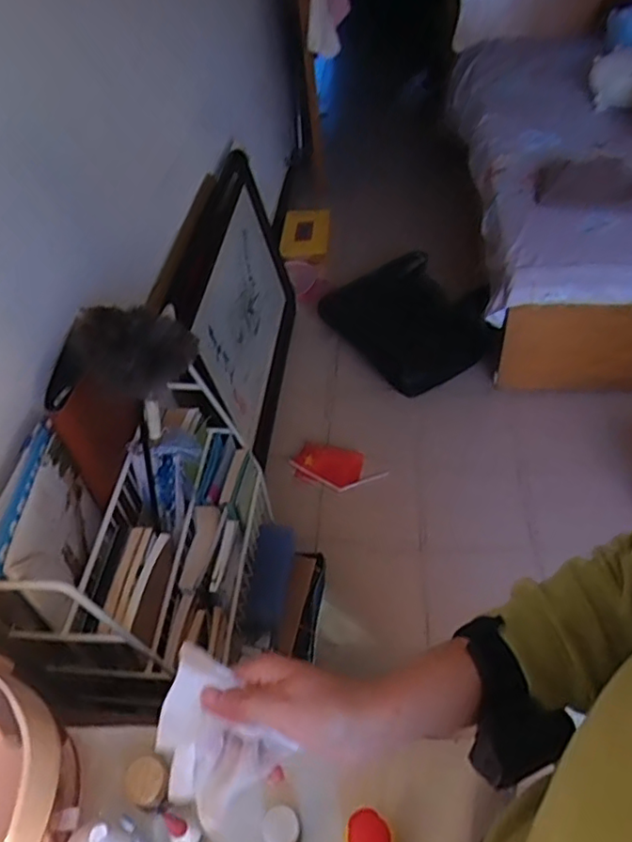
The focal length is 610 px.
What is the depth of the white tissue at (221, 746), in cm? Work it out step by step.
Opposite edges: (183, 643), (292, 755)
Actual span ≈ 9.9 cm
Span in pixels = √((292 - 183)² + (755 - 643)²) = 156 px
Distance = focal length × actual span / span in pixels = 610 × 9.9 / 156 = 38.7 cm
